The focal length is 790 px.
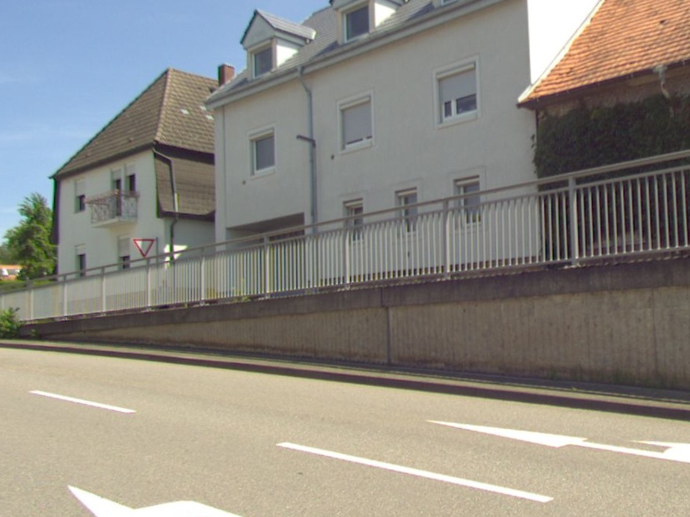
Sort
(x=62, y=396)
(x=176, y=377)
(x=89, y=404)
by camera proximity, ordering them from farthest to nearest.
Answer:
(x=176, y=377), (x=62, y=396), (x=89, y=404)

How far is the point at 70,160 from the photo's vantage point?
37822 millimetres

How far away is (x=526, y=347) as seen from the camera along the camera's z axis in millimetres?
11034

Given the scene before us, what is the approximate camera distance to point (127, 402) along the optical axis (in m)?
11.3

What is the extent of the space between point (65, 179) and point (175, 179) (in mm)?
7486

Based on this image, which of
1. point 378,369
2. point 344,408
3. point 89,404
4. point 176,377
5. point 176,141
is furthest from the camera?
point 176,141

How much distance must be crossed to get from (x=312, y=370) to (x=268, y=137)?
48.7 feet

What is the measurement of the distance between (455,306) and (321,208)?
512 inches

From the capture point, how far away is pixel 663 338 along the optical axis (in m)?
9.40

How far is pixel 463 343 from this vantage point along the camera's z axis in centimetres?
1196

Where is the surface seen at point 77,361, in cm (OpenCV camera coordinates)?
(-587, 225, 1874)

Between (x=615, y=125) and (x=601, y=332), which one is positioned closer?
(x=601, y=332)

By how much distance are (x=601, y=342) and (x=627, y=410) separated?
5.46 ft

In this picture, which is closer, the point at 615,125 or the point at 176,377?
the point at 176,377

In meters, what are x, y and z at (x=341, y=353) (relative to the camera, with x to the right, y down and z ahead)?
(-0.02, 1.65, 14.14)

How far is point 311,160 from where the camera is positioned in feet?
82.4

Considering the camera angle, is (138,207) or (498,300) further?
(138,207)

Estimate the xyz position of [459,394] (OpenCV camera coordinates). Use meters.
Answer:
(1.56, 1.79, 10.57)

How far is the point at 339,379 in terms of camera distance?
1247cm

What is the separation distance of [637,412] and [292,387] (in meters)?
5.66

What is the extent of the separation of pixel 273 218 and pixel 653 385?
1839 centimetres

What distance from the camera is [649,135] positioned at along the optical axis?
1636cm

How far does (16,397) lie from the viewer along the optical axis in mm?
12128
